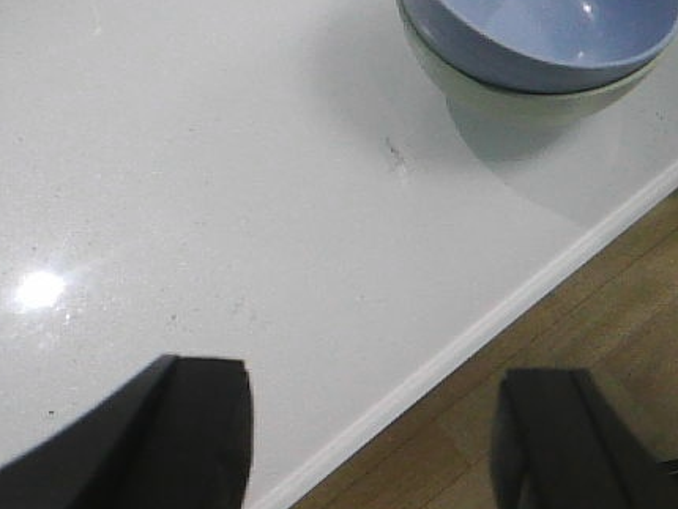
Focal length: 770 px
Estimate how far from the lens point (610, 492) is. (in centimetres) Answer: That's 8.5 cm.
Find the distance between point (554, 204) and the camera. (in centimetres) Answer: 37.0 cm.
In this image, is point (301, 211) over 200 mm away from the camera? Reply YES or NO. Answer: YES
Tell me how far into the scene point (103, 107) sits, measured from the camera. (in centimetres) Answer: Maybe 40.8 cm.
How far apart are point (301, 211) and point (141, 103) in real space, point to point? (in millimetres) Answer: Around 108 mm, point to point.
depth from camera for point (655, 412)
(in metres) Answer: The depth is 1.125 m.
